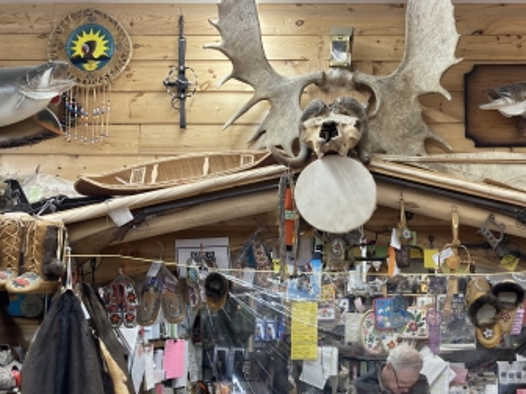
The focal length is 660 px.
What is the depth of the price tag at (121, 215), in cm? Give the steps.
Edges: (111, 220), (131, 211)
True size ≈ 9.4 cm
Apparent size = √((131 − 111)² + (220 − 211)²) = 22 px
Depth = focal length × true size / apparent size = 660 × 9.4 / 22 = 282.0 cm
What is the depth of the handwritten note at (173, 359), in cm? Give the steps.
Edges: (174, 339), (174, 379)
True size ≈ 20.1 cm
Apparent size = 379 − 339 = 40 px
Depth = focal length × true size / apparent size = 660 × 20.1 / 40 = 331.7 cm
